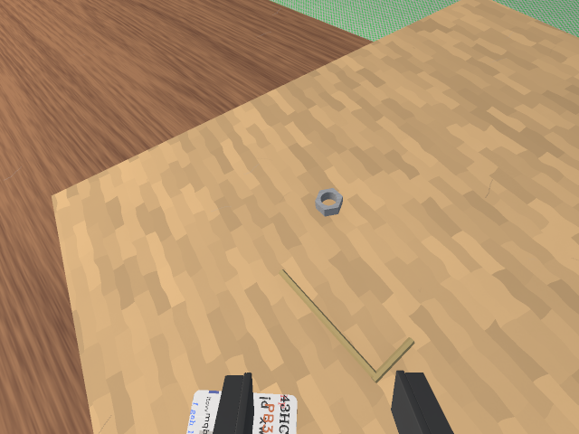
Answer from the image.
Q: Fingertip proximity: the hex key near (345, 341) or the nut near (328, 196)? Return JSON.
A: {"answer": "hex key"}
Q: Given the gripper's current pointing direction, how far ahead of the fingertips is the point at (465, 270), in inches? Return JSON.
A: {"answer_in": 3.5}
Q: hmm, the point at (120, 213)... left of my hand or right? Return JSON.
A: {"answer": "left"}
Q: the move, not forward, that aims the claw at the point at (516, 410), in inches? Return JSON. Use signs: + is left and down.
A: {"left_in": -3.7, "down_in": 2.1}
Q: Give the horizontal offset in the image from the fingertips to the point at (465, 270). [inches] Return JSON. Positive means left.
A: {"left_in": -3.6}
